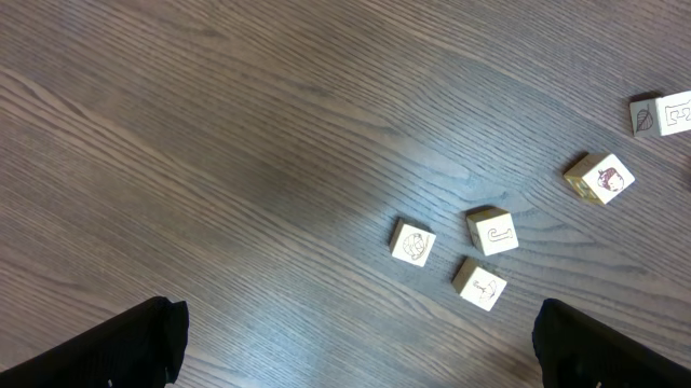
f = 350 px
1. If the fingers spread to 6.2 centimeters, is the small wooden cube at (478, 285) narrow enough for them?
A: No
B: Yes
B: Yes
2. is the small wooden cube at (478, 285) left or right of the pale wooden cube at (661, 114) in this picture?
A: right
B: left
B: left
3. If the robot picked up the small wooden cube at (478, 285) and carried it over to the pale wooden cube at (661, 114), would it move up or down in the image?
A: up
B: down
A: up
